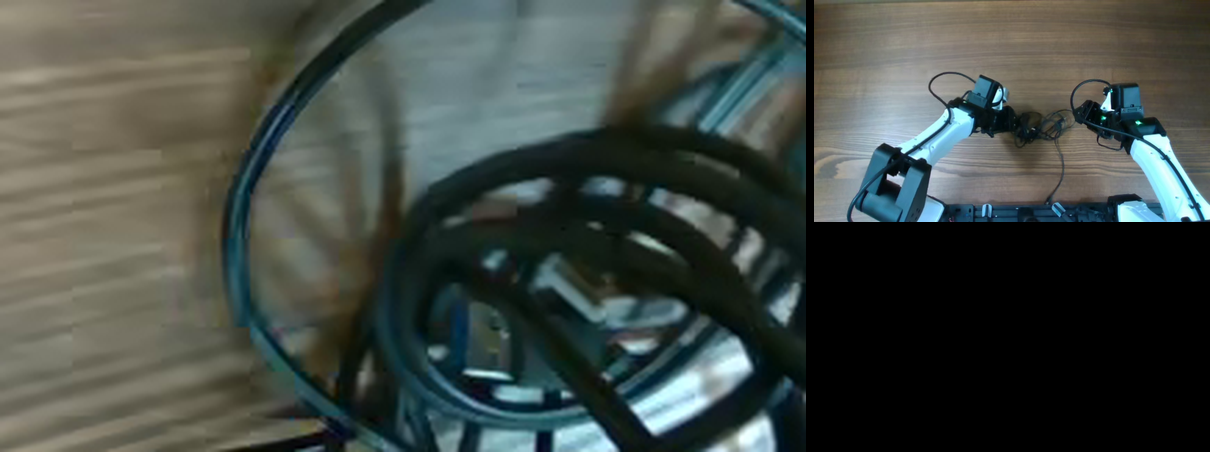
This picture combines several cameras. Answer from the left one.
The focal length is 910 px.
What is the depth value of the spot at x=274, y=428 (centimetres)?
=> 14.8 cm
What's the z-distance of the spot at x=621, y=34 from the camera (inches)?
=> 6.3 in
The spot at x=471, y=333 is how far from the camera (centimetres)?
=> 15.0 cm
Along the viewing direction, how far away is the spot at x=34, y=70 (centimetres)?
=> 10.9 cm
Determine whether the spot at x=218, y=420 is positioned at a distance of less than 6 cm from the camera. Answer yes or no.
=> no
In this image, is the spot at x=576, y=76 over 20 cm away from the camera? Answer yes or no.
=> no
